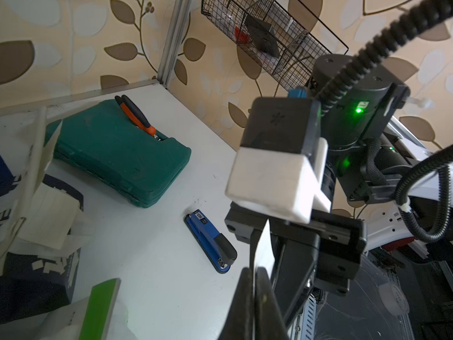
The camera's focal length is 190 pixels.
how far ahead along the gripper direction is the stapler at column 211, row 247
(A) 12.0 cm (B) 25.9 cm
(B)
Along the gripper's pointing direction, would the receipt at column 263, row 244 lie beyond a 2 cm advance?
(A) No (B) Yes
(A)
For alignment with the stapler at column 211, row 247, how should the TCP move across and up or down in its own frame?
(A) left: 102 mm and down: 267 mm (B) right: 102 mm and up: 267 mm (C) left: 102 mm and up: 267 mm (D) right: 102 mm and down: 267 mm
(A)
